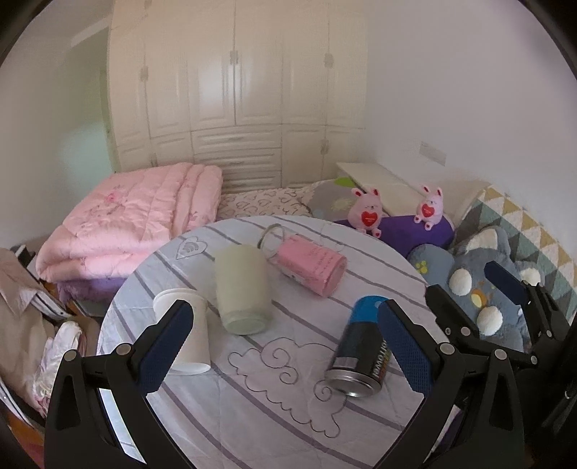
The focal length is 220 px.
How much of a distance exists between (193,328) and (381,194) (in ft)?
4.141

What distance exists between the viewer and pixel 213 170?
1.447m

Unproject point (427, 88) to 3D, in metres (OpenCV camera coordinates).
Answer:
(0.913, -0.943, 0.944)

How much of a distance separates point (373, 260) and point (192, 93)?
1865 mm

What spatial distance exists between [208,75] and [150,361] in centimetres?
198.1

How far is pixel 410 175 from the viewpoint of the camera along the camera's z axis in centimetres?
133.1

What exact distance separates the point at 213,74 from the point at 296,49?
723mm

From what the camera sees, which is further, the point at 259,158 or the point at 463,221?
the point at 259,158

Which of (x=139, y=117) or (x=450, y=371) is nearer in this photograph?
(x=450, y=371)

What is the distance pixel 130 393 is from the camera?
42mm

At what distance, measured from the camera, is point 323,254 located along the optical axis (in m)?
0.306

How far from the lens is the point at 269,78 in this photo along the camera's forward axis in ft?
4.912

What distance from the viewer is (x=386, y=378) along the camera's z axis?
20.9cm

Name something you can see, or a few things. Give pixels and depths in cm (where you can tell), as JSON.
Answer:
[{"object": "pale green cup", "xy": [242, 289], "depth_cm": 25.9}, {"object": "folded pink quilt", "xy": [126, 224], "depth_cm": 76.0}, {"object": "pink bottle", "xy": [307, 265], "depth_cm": 30.6}, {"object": "white paper cup", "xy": [192, 337]}, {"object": "striped cloth", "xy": [252, 408], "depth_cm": 18.7}, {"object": "purple cushion", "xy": [415, 231], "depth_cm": 73.2}]

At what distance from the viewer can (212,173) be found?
54.91 inches

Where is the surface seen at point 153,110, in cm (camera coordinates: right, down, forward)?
(-111.3, -108.9, 143.9)

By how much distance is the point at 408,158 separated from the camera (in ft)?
4.357

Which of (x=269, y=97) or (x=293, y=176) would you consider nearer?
(x=269, y=97)
